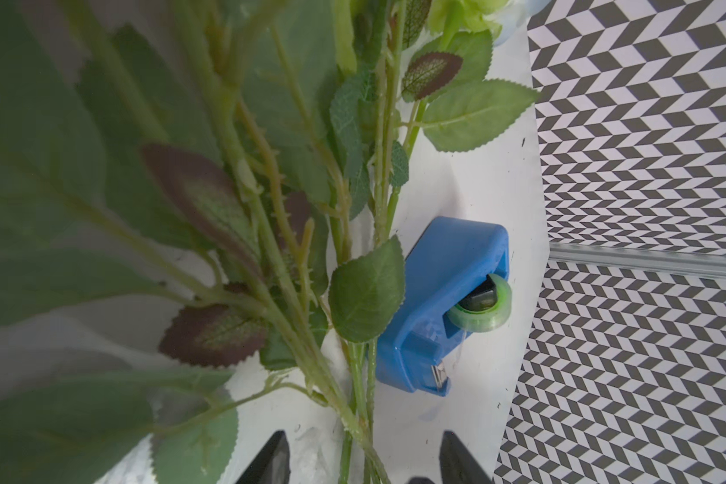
How wide does the leaf near (477, 110) measure?
roughly 1.2 in
